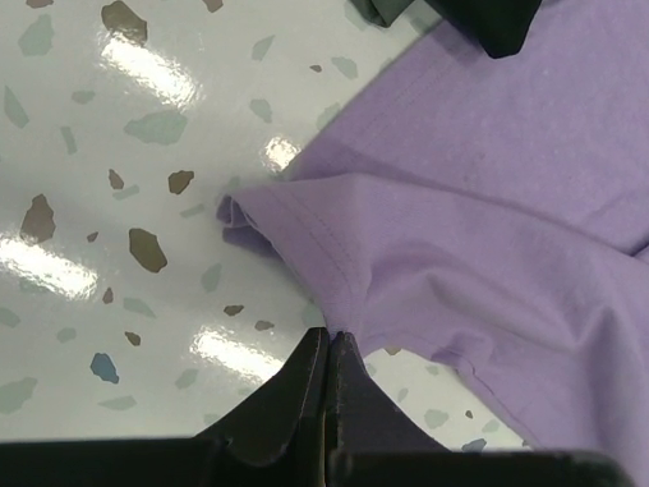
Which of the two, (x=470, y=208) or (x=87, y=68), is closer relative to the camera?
(x=87, y=68)

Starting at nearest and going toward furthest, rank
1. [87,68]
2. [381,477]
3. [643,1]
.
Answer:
[381,477], [87,68], [643,1]

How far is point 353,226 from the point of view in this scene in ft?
0.72

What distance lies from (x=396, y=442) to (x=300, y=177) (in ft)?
0.67

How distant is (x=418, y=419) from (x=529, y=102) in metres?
0.18

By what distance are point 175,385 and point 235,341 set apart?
0.110ft

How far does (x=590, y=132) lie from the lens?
26.9 centimetres

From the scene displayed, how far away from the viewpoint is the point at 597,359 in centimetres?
27.6

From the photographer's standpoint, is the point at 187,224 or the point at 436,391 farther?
the point at 436,391

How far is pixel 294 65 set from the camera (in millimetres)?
225

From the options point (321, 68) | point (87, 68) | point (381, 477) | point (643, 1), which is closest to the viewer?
point (381, 477)

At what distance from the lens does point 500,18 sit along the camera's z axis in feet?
0.69

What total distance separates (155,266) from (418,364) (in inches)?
5.61

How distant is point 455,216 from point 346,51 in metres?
0.09

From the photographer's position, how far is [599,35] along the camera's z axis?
263 millimetres

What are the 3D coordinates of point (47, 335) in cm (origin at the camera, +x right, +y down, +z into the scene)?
(-11.7, 3.9, 21.6)

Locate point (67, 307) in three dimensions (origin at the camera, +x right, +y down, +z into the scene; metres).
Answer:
(-0.109, 0.027, 0.216)

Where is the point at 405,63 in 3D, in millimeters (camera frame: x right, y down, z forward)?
(39, -86, 238)

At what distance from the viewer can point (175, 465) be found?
0.109 feet

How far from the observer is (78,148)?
8.22 inches

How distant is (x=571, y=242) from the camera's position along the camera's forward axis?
0.26 m

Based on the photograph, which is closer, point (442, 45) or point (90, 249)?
point (90, 249)

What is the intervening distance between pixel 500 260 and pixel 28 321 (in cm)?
21.9
